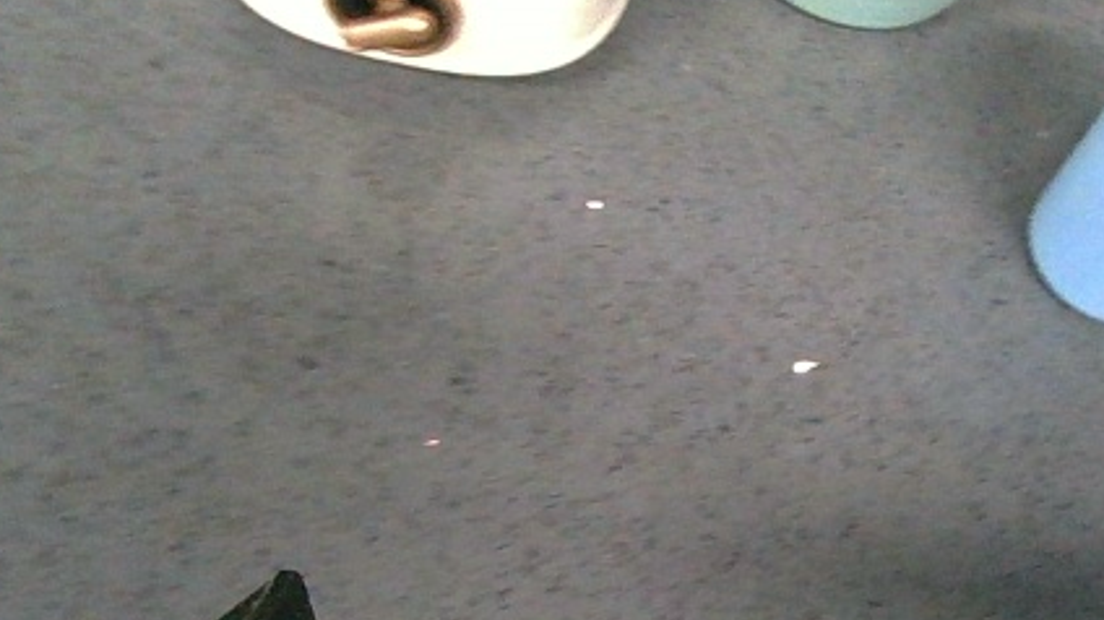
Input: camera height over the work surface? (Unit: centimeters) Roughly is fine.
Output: 28 centimeters.
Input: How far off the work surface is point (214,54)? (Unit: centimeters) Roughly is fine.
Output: 0 centimeters.
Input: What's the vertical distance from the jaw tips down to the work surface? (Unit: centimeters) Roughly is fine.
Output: 19 centimeters.
